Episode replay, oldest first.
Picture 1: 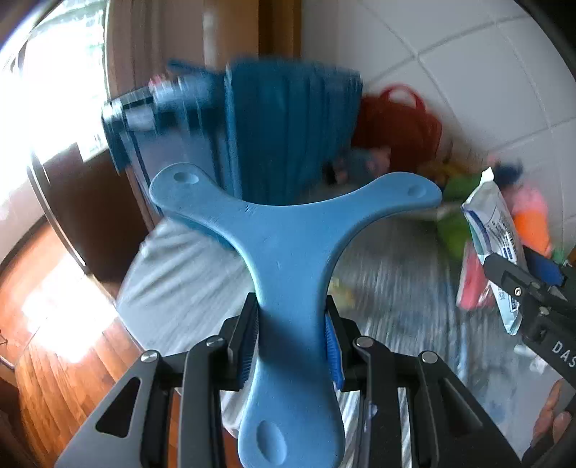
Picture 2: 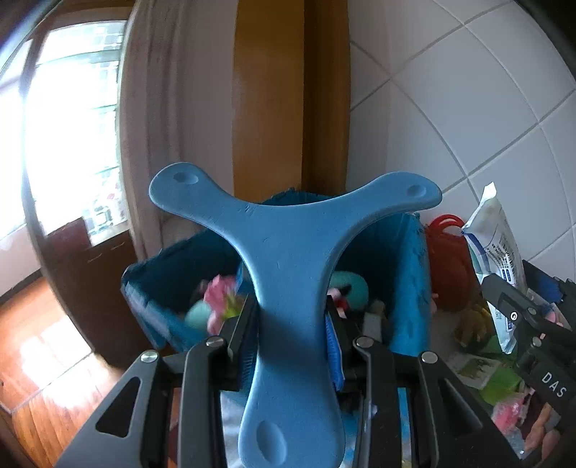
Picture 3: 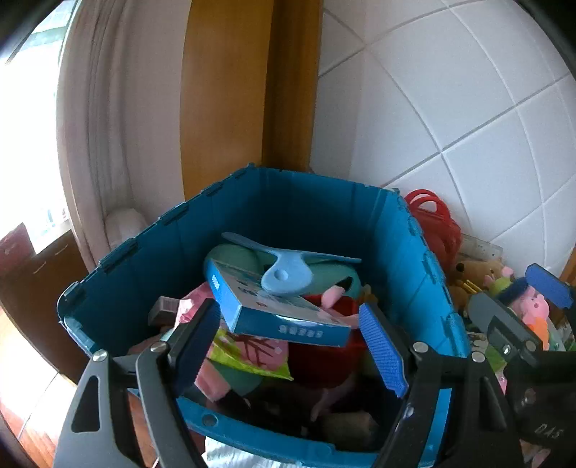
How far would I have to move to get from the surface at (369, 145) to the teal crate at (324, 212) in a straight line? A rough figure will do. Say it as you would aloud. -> Twenty-eight centimetres
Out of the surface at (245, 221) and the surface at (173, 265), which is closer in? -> The surface at (173, 265)
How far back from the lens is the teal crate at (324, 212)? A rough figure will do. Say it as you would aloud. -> Fifty-nine centimetres
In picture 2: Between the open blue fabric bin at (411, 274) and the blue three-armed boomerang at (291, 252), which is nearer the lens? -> The blue three-armed boomerang
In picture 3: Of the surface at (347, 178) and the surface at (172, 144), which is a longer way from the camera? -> The surface at (172, 144)
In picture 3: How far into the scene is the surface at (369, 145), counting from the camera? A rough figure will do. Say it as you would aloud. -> Sixty-one centimetres
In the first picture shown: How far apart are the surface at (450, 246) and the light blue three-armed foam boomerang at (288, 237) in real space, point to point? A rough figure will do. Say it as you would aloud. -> Forty-two centimetres
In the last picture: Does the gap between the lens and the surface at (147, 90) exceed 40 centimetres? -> Yep
